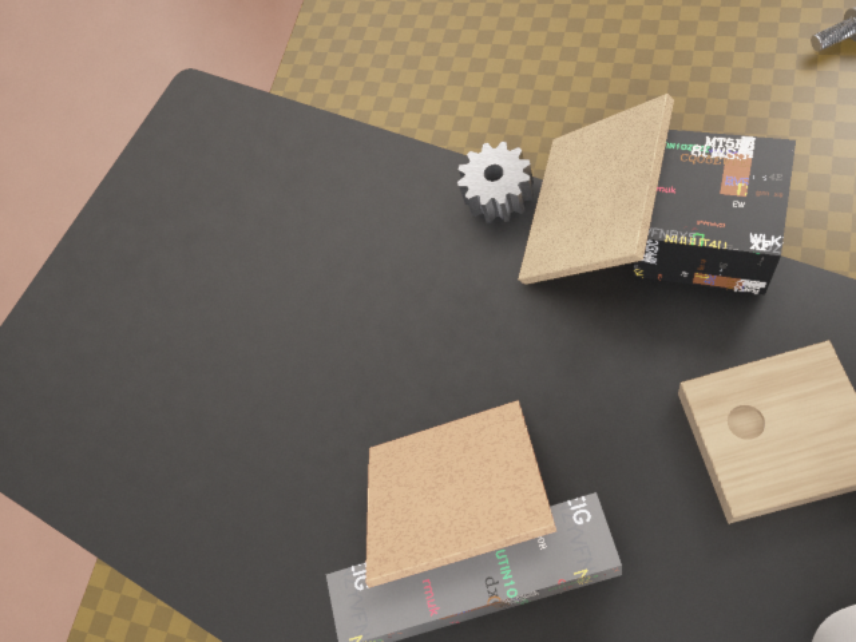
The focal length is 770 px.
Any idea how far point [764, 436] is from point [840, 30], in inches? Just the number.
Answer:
9.4
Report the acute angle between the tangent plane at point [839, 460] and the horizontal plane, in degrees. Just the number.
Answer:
0
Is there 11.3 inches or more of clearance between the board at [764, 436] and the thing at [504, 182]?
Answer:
no
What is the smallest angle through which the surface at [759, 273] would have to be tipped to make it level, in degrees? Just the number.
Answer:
90
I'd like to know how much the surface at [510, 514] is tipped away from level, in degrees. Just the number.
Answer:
38
